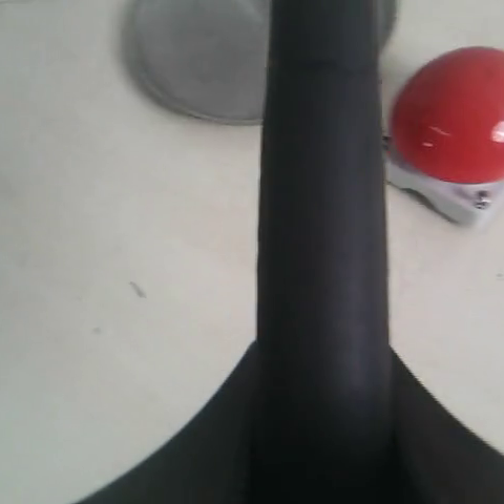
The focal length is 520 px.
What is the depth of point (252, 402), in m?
0.082
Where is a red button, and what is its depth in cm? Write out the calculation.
Location: (473, 114)
Endpoints: (470, 47), (470, 183)
Apparent size = 183 - 47 = 136 px
Real size ~ 8.0 cm
Depth = focal length * real size / apparent size = 520 * 8.0 / 136 = 30.6 cm
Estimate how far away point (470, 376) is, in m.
0.291
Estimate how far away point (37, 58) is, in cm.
42.5
